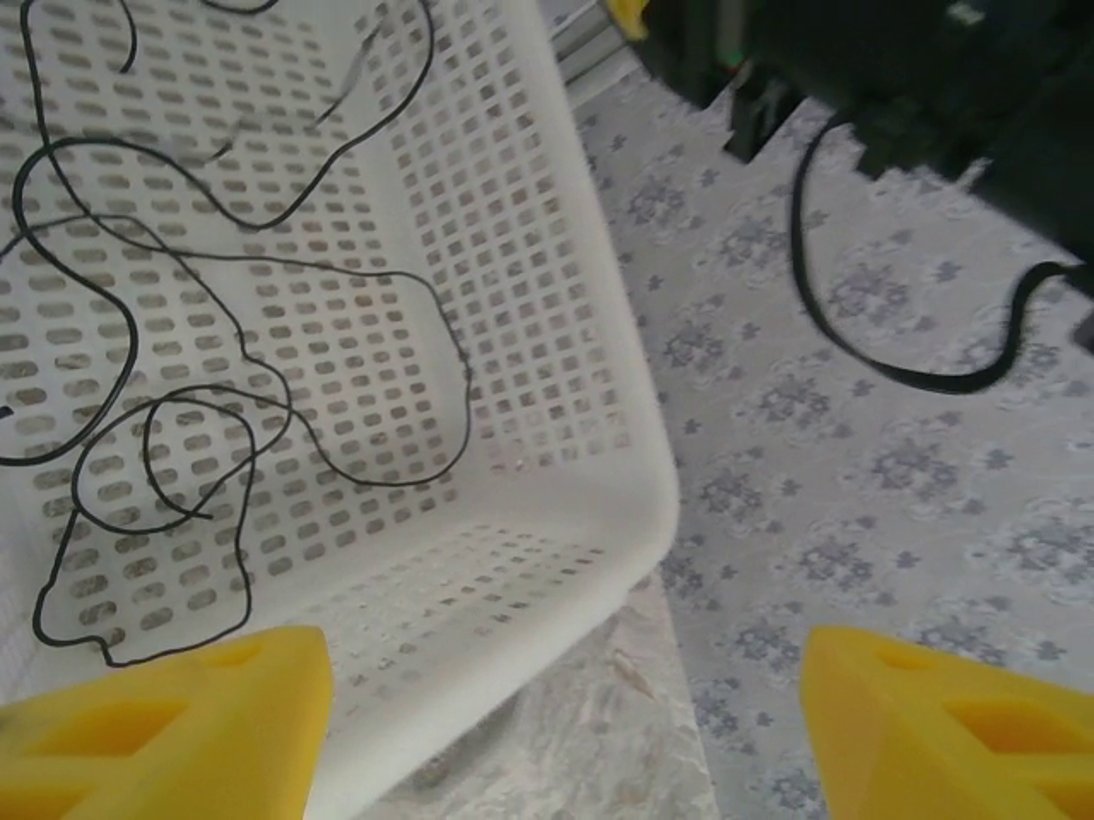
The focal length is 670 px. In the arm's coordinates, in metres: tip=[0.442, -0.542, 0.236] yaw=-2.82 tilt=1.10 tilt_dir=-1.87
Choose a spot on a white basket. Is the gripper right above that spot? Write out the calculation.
White basket: at (602, 344)
Where the gripper would land: (102, 662)
Offset right in the picture: about 0.156 m
Offset up in the picture: about 0.145 m
Picture right, in the arm's axes = (cos(yaw), sin(yaw)) = (cos(-2.82), sin(-2.82)) = (-0.949, -0.316)
Picture up, in the arm's axes = (-sin(yaw), cos(yaw)) = (0.316, -0.949)
Move = offset right * picture right + offset up * picture up = 0.156 * (-0.949, -0.316) + 0.145 * (0.316, -0.949) = (-0.102, -0.187) m
Target = tip + move = (0.442, -0.542) + (-0.102, -0.187) = (0.340, -0.729) m
Distance to move = sqrt((-0.102)^2 + (-0.187)^2) = 0.213 m
Lined up (within 0.02 m)? 0.213 >= 0.02, so no
